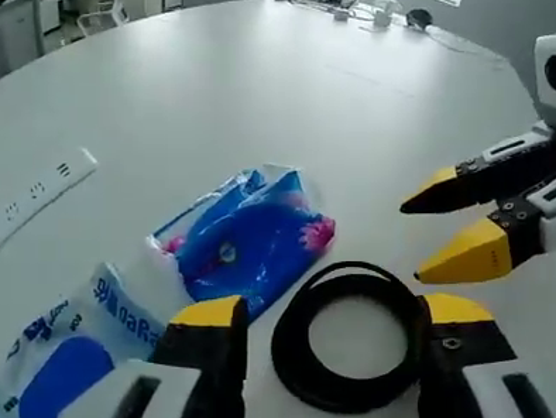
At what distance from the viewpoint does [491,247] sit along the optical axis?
0.350 ft

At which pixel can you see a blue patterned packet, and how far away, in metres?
(246, 239), 0.229 metres

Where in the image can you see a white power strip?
(13, 221)

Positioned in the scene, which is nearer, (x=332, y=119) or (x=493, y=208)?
(x=493, y=208)

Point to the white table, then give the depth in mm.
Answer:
[295, 85], 450 mm

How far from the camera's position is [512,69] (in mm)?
860

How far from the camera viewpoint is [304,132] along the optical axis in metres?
0.360

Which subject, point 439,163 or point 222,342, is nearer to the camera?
point 222,342

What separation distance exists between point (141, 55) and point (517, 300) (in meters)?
0.717

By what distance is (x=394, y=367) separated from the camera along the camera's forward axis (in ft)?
0.573

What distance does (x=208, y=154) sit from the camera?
12.42 inches

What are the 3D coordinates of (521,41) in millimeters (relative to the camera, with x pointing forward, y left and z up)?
(1167, -1497, 1022)

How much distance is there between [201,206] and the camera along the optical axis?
0.262m

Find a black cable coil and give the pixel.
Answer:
[291,345]

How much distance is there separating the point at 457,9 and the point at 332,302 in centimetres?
203.2

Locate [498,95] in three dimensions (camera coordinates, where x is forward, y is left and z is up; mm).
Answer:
(568, -563, 282)

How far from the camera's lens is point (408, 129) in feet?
1.277

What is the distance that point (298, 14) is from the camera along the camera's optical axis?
0.866 metres

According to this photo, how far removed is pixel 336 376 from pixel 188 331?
0.118 m

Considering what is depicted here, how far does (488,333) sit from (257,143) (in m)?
0.303

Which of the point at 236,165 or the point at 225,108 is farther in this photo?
the point at 225,108
